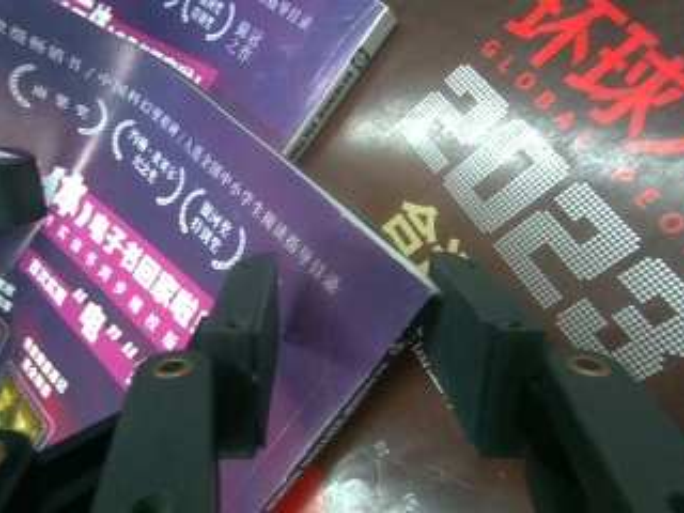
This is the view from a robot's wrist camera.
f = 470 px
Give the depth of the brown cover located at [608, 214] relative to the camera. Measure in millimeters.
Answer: Around 97 millimeters.
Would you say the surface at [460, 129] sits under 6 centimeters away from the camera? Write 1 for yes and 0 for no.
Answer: 0
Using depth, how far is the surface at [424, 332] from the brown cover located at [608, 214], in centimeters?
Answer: Around 4.5 centimeters.
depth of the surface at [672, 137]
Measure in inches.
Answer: Around 3.7 inches.
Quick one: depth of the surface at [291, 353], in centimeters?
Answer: Around 11.6 centimeters.
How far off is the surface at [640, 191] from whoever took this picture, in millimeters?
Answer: Around 95 millimeters.
